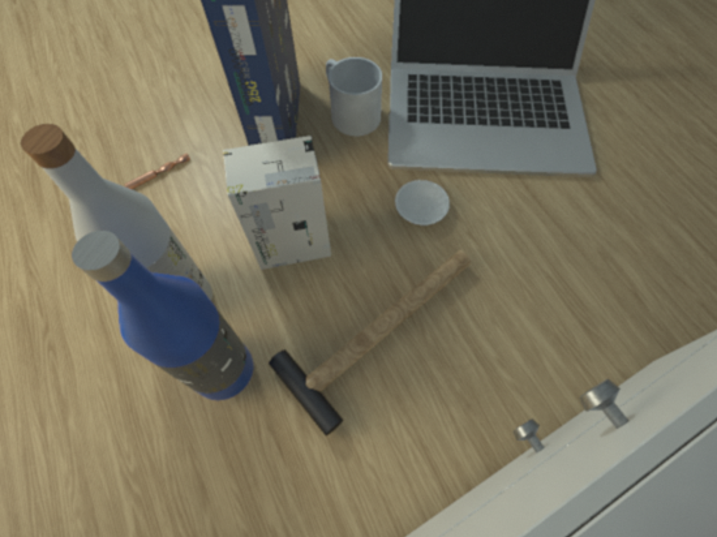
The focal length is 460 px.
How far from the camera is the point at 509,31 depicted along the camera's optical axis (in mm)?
759

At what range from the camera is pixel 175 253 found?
50.4 cm

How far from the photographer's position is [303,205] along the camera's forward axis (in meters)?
0.529

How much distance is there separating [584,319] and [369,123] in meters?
0.429

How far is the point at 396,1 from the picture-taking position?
0.748 metres

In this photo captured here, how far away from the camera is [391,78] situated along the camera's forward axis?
79.0 cm

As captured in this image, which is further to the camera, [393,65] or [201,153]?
[393,65]

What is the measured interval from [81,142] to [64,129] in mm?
44

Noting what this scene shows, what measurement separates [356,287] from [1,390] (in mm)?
446

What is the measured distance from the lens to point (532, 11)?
0.741 metres

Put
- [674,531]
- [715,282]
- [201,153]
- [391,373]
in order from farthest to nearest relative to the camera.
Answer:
[201,153]
[715,282]
[391,373]
[674,531]

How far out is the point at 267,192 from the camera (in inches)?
19.51

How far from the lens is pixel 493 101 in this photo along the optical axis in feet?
2.506

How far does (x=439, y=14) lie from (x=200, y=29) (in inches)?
17.55

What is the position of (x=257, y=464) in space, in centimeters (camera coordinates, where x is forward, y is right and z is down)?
(52.7, -11.4, 22.2)

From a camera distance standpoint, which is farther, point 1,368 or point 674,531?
point 1,368

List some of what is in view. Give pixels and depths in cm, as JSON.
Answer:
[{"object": "bowl", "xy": [421, 202], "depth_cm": 68.2}, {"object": "hammer", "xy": [357, 347], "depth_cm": 56.1}, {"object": "laptop", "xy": [490, 63], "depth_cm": 78.6}, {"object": "box", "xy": [279, 201], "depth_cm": 51.4}]

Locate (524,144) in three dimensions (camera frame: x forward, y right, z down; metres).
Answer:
(0.721, 0.263, -0.196)
